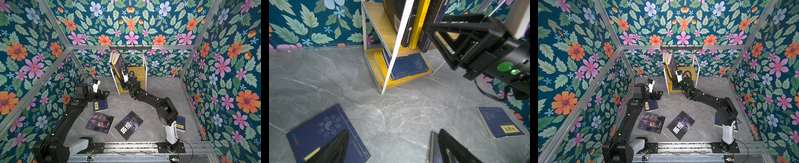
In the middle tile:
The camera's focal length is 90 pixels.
<question>Up or down relative to the camera picture to get the arm pointing at the yellow book at pixel (x=418, y=25)?</question>
<answer>The answer is up.</answer>
<question>Which side of the fingers is the black-spined book at pixel (x=408, y=35) on, and how far over?</question>
<answer>Should be 0.032 m right.</answer>
<question>How should the TCP move vertically in its camera image, up or down, to point straight at the black-spined book at pixel (x=408, y=35)?</question>
<answer>Direction: up.</answer>
<question>Checking: how far is the yellow-edged book at pixel (x=380, y=63) from my camera right now?</question>
<answer>I'd say 0.368 m.</answer>
<question>How far to go forward till I'm level with the yellow book at pixel (x=418, y=25)?</question>
<answer>Around 0.132 m to go.</answer>
<question>How far ahead of the fingertips, along the approach axis, is the black-spined book at pixel (x=408, y=35)?</question>
<answer>The black-spined book at pixel (x=408, y=35) is 0.146 m ahead.</answer>
<question>Quick sanity check: is the flat navy book at pixel (x=408, y=64) closer than 0.5 m to the end effector tips?</question>
<answer>yes</answer>
